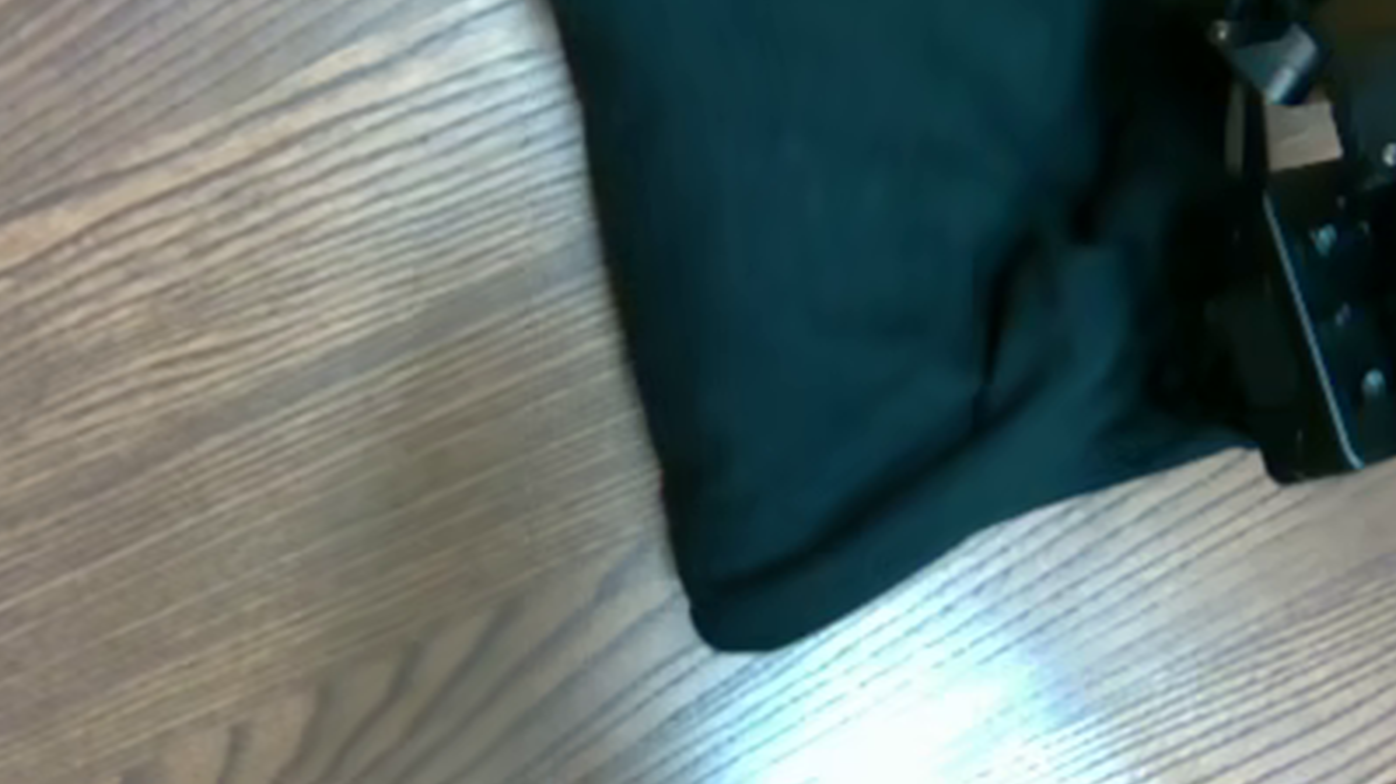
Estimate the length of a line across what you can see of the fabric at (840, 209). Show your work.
True span: about 18.1 cm
Opposite edges: (609, 271), (1221, 108)
Span in the image = sqrt((1221 - 609)^2 + (271 - 108)^2) = 633 px
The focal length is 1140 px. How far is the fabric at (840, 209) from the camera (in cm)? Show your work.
Distance = focal length * true span / span in the image = 1140 * 18.1 / 633 = 32.6 cm
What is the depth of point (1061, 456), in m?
0.343
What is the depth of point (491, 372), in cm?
34.1
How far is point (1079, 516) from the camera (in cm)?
37.0
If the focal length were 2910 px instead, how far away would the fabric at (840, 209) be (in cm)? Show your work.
Distance = focal length * true span / span in the image = 2910 * 18.1 / 633 = 83.2 cm
